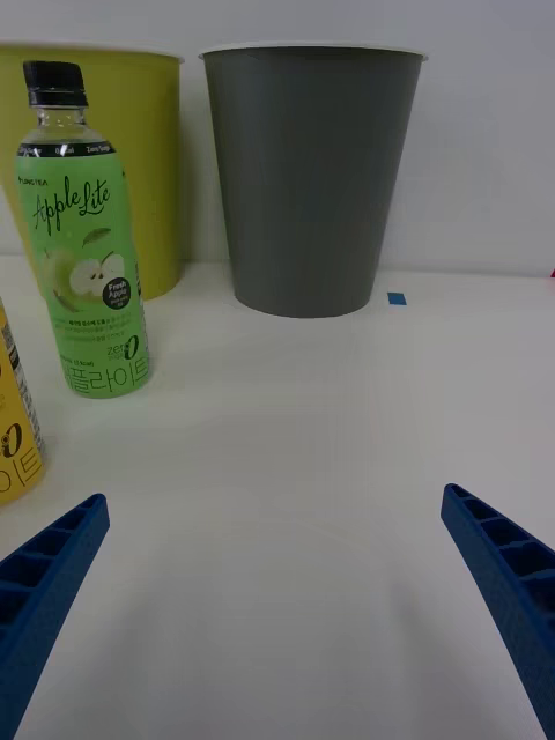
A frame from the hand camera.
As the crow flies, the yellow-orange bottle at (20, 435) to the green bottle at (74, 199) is 13.6 cm.
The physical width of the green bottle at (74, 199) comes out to 5.9 cm.
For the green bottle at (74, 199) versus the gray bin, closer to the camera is the green bottle.
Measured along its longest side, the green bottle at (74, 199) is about 20.2 cm.
